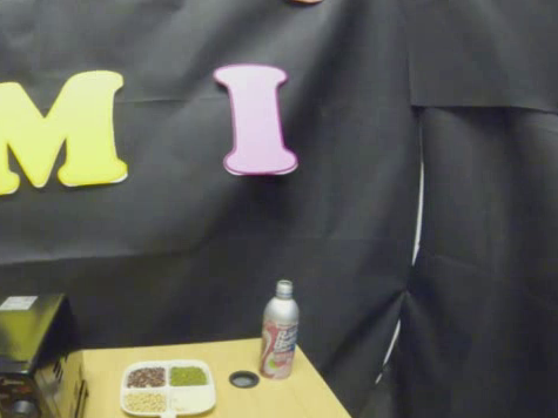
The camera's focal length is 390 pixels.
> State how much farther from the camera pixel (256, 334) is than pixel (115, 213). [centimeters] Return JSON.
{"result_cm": 11.9}
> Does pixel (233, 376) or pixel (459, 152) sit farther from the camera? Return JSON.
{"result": "pixel (459, 152)"}
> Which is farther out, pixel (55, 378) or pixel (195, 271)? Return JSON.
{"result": "pixel (195, 271)"}
